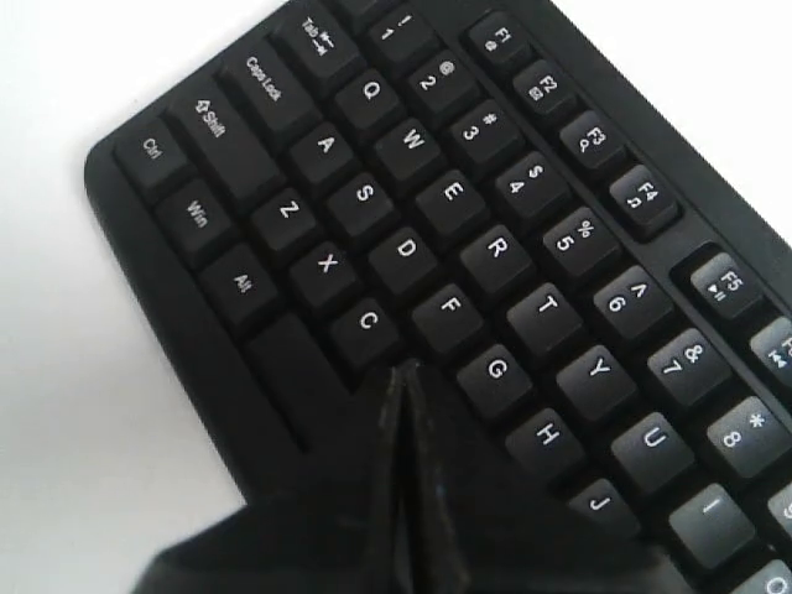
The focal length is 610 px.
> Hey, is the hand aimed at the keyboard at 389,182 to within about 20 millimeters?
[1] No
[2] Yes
1
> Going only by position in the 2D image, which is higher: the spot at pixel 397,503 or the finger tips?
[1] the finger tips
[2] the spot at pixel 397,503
1
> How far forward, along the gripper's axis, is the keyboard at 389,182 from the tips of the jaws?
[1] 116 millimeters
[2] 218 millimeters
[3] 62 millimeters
3
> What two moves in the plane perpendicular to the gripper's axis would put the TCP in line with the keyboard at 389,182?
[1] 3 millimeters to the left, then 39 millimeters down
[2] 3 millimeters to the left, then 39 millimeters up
2
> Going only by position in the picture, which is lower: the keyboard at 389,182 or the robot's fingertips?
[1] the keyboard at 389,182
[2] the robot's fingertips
2
